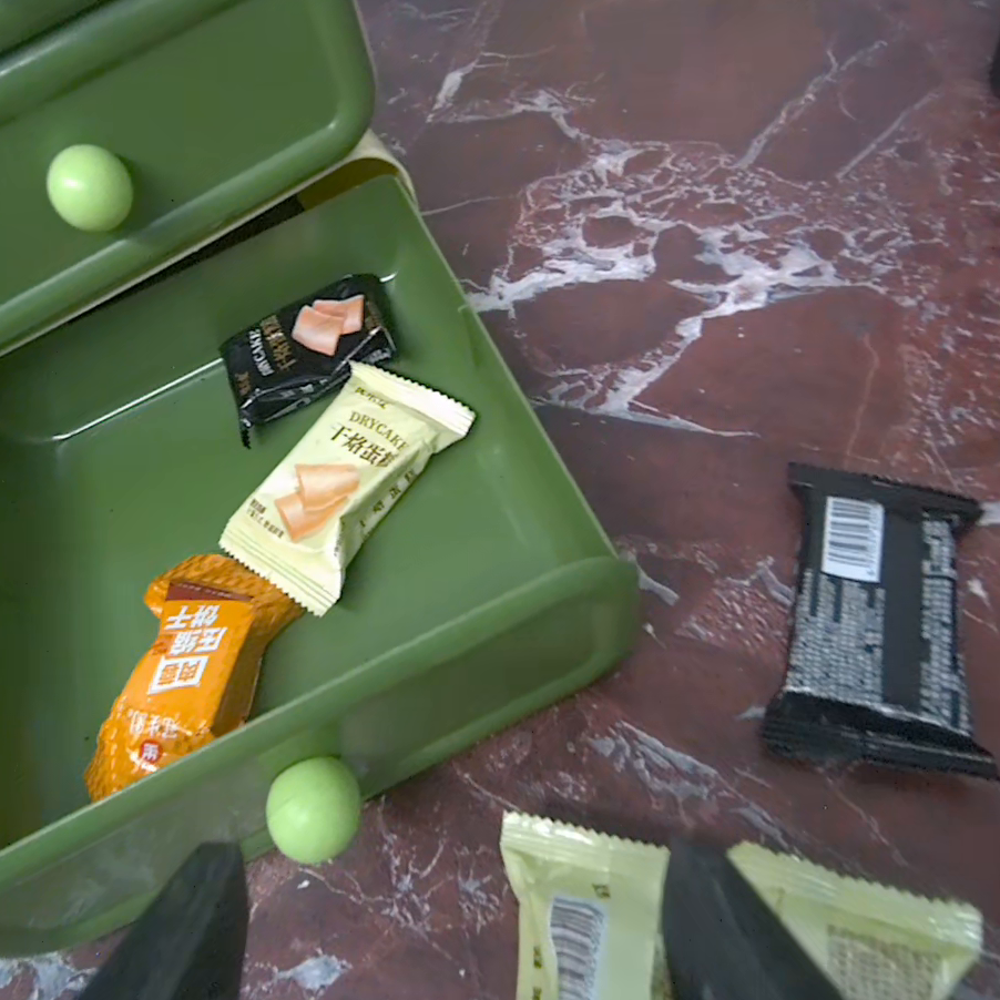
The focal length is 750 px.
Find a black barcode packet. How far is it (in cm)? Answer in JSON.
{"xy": [880, 626], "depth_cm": 20.8}
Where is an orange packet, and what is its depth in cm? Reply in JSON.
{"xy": [182, 682], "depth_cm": 23.1}
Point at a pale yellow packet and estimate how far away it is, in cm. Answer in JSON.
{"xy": [343, 488], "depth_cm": 26.5}
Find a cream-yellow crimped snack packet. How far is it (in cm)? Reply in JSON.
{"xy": [575, 959], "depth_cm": 17.4}
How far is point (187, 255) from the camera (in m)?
0.272
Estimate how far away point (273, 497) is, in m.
0.269
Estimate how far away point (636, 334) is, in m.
0.302
